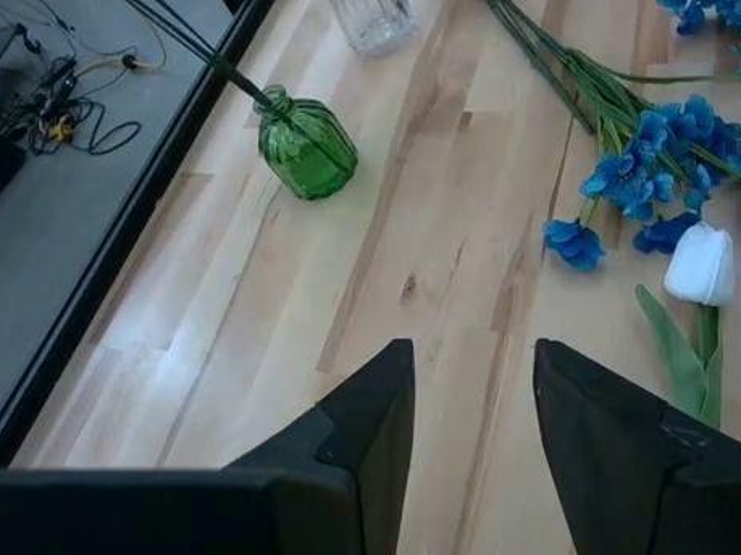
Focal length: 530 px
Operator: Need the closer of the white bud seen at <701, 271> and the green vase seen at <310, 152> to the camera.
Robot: The white bud is closest.
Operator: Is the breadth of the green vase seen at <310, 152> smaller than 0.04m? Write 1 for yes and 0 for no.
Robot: 0
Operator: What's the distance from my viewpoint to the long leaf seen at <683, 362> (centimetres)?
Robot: Roughly 26.0cm from the viewpoint.
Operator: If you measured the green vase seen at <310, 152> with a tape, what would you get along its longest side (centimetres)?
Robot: close to 8.8cm
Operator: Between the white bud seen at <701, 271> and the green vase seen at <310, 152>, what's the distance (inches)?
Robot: It's about 10.6in.
